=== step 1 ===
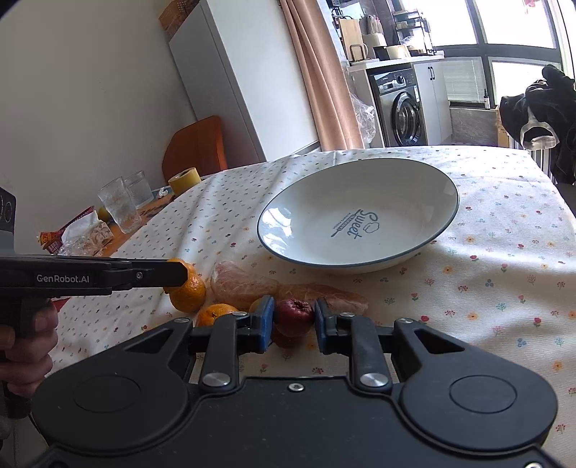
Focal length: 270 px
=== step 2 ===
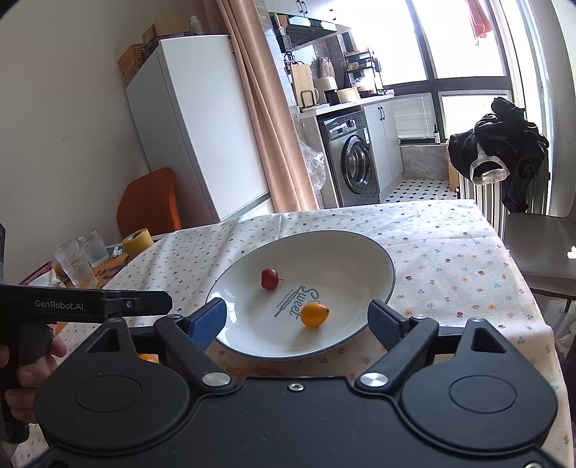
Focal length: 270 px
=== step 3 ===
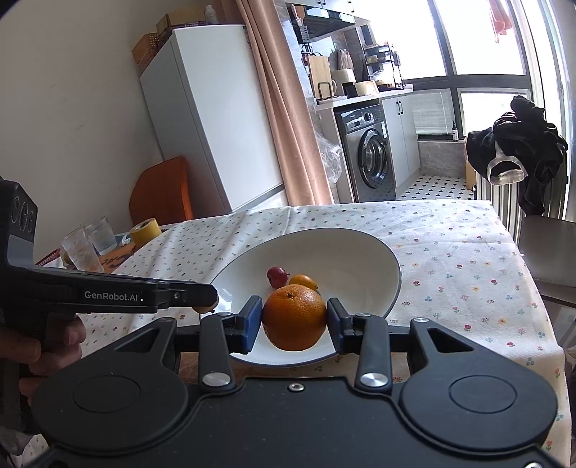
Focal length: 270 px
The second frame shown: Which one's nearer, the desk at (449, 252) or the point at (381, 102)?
the desk at (449, 252)

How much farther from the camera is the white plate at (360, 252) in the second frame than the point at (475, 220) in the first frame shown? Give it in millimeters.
85 mm

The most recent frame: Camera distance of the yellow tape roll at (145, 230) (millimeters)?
596 mm

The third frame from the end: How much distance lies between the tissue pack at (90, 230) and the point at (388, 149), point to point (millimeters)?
708 mm

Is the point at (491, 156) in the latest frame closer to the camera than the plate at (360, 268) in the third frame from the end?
no

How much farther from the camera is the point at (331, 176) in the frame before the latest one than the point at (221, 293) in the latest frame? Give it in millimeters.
1403 mm

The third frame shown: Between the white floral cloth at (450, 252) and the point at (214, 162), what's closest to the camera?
the white floral cloth at (450, 252)

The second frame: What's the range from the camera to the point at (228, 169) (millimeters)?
1149 mm

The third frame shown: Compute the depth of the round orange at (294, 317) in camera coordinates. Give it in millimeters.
122 mm

